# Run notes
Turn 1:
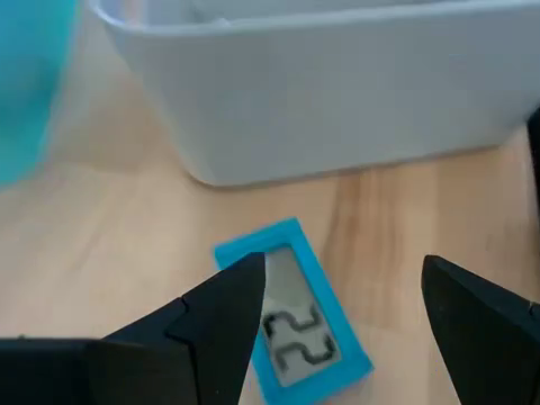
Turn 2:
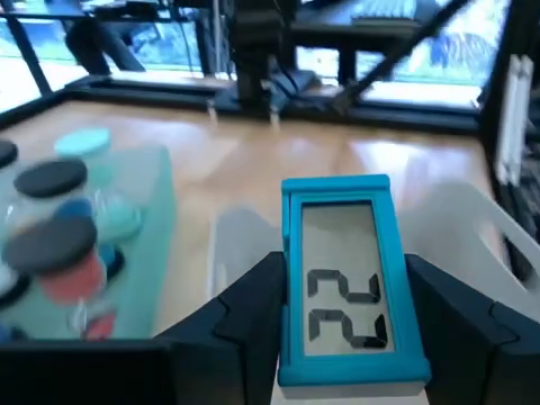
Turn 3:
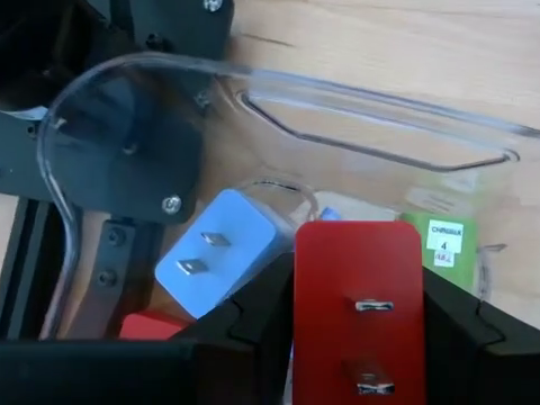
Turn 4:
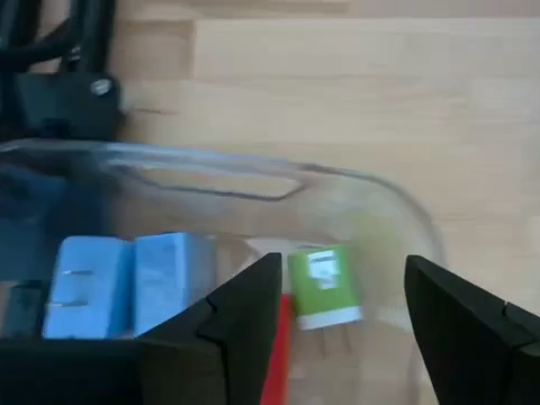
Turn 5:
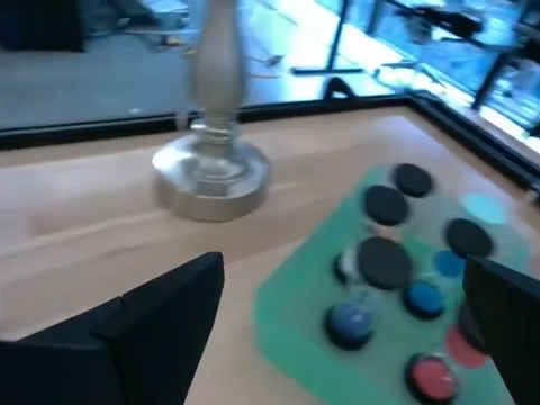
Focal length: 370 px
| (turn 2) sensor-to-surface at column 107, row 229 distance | 37 cm |
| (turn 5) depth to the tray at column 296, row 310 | 33 cm |
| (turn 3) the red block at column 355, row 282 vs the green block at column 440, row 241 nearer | The red block |
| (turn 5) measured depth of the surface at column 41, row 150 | 45 cm |
